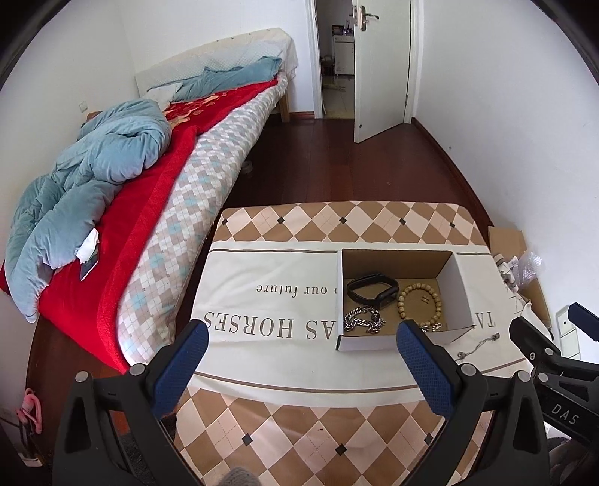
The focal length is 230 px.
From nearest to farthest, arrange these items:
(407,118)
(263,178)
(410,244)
(410,244) → (263,178) → (407,118)

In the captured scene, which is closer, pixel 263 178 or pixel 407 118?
pixel 263 178

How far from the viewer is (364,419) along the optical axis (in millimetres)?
230

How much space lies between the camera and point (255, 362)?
0.952 ft

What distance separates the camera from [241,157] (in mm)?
710

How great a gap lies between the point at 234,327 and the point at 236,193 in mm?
1098

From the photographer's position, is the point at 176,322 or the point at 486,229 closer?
the point at 176,322

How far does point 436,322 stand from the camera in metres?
0.30

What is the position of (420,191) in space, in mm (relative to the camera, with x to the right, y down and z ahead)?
(695, -363, 1172)

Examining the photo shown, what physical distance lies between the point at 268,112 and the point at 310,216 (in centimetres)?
93.1

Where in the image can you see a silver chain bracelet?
(363, 320)

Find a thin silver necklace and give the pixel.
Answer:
(479,345)

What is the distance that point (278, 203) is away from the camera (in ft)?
3.88

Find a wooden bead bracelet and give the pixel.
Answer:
[419,303]

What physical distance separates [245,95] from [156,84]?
4.598 ft

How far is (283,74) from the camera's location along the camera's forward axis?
138.2cm

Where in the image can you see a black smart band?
(371, 292)

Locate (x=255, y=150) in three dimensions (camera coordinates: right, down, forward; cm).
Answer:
(-34.7, -77.8, 158.5)

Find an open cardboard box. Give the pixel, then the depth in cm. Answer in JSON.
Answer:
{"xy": [462, 288], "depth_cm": 25.6}

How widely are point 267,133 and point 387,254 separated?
1839 mm

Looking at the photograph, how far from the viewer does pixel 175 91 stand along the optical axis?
54.00 inches

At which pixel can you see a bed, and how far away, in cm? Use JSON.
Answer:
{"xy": [169, 224], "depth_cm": 45.2}

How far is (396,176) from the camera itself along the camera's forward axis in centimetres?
126.4
